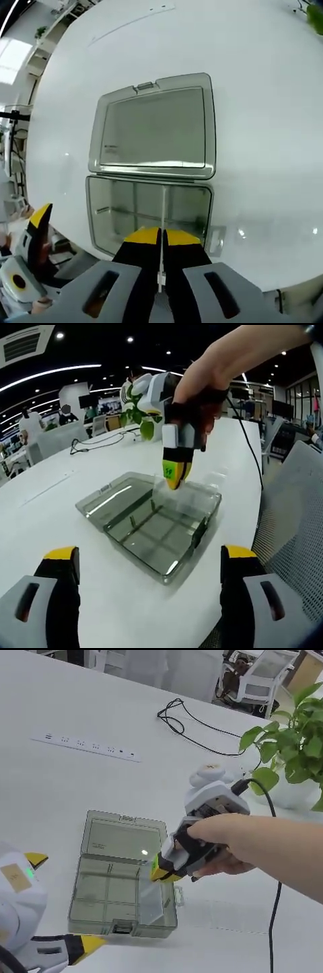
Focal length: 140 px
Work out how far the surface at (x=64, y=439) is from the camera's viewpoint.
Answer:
35.8 in
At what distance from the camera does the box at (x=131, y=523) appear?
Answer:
8.9 in
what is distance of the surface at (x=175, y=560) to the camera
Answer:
7.1 in
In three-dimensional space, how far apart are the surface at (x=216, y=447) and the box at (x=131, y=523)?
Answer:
19.5 in
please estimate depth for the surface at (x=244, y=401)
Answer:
157.5 in
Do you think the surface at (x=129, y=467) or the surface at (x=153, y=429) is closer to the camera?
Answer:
the surface at (x=129, y=467)
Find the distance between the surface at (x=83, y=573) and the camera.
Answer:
6.3 in
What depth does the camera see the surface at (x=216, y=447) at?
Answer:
22.1 in
